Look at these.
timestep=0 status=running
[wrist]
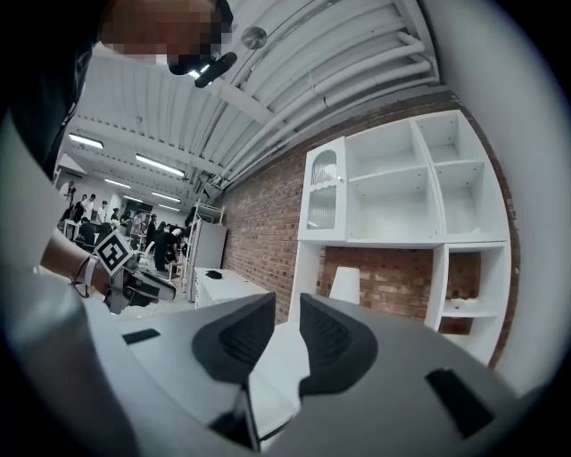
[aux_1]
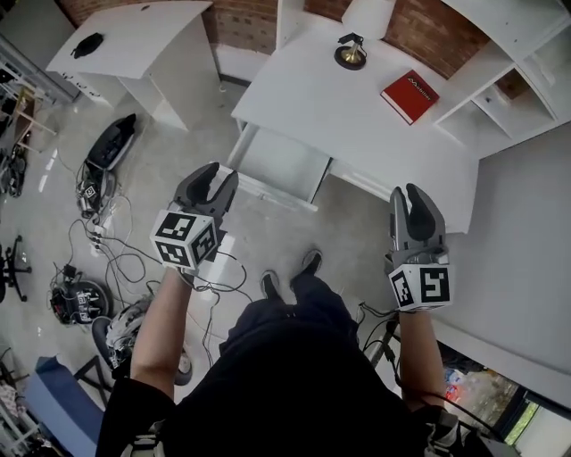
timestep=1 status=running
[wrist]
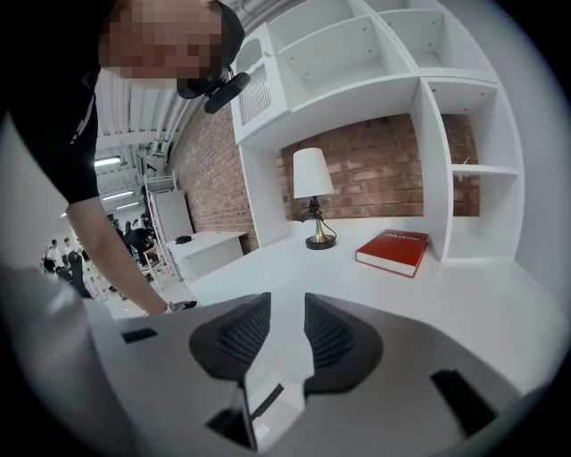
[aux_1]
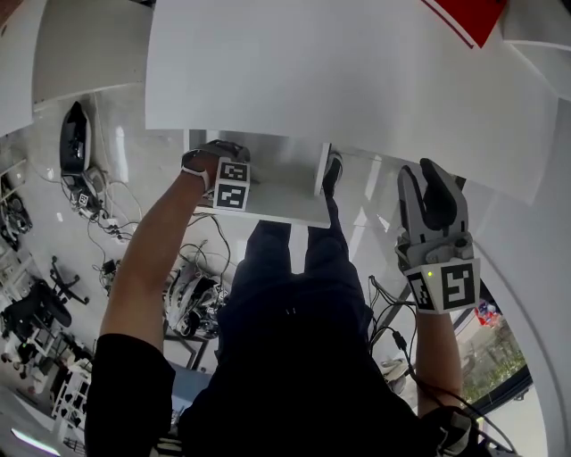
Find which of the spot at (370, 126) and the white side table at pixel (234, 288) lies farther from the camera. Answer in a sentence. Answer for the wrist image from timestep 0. The white side table at pixel (234, 288) is the farther one.
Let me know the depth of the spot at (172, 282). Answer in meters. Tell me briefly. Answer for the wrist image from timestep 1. 2.07 m, roughly.
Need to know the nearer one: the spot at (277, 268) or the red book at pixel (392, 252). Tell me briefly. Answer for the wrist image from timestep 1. Looks like the red book at pixel (392, 252).
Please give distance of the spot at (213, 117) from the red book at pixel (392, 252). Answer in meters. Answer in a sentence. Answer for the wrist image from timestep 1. I get 1.87 m.
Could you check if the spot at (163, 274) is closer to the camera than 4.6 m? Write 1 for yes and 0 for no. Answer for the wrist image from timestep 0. 1
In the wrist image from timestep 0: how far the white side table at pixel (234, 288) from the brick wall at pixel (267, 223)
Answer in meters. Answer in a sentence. That's roughly 0.86 m.
